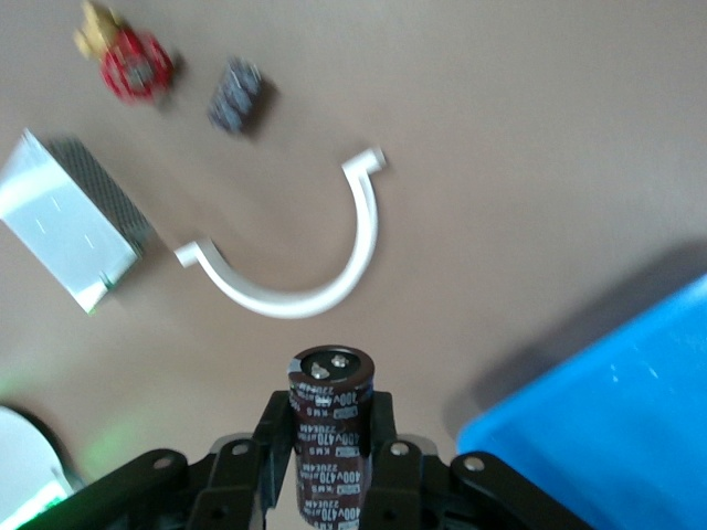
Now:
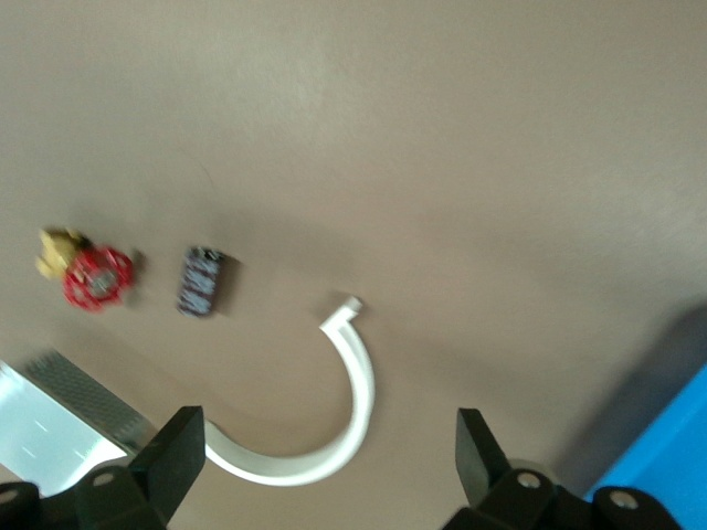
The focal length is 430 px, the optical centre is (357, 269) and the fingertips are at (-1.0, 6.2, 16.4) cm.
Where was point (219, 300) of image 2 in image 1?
[250, 124]
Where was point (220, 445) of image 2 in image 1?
[218, 265]
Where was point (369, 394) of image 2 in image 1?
[370, 246]
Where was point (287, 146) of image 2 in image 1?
out of view
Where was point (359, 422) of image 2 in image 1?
[354, 270]
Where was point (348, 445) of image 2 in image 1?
[337, 289]
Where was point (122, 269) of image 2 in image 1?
[160, 67]
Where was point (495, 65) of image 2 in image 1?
out of view
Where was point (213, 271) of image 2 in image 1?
[252, 88]
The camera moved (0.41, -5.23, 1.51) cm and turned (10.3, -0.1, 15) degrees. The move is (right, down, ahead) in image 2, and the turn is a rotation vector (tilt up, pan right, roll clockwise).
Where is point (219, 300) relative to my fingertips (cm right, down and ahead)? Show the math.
In image 1: (250, 124)
Lens distortion: small
With the camera's turn undone = (250, 124) rotated by (-10.3, 0.1, -15) degrees = (232, 236)
Disparity in y = 236 - 300 = -64 px
Pixels from centre = 236 - 269 = -33 px
Depth = (focal length * move down - pixels from centre * move ahead) / disparity = (430 * (-5.23) - (-33) * 1.51) / (-64) = (-2248.9 - (-49.83)) / (-64) = -2199.07 / (-64) = 34.4 cm
Right of the camera = (x - centre x) * depth / focal length = (219 - 357) * 34.4 / 430 = -11.0 cm
Down from the camera = (y - centre y) * depth / focal length = (300 - 269) * 34.4 / 430 = 2.5 cm
Offset = (right, down, depth) - fingertips = (-11.0, 2.5, 34.4) - (-1.0, 6.2, 16.4) = (-10.0, -3.7, 18.0) cm
Between the fingers? no
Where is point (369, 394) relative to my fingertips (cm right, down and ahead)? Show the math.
In image 1: (370, 246)
Lens distortion: small
With the camera's turn undone = (370, 246) rotated by (-10.3, 0.1, -15) degrees = (375, 320)
Disparity in y = 320 - 394 = -74 px
Pixels from centre = 320 - 269 = 51 px
Depth = (focal length * move down - pixels from centre * move ahead) / disparity = (430 * (-5.23) - 51 * 1.51) / (-74) = (-2248.9 - 77.01) / (-74) = -2325.91 / (-74) = 31.4 cm
Right of the camera = (x - centre x) * depth / focal length = (369 - 357) * 31.4 / 430 = 0.9 cm
Down from the camera = (y - centre y) * depth / focal length = (394 - 269) * 31.4 / 430 = 9.1 cm
Offset = (right, down, depth) - fingertips = (0.9, 9.1, 31.4) - (-1.0, 6.2, 16.4) = (1.9, 2.9, 15.0) cm
Between the fingers? no
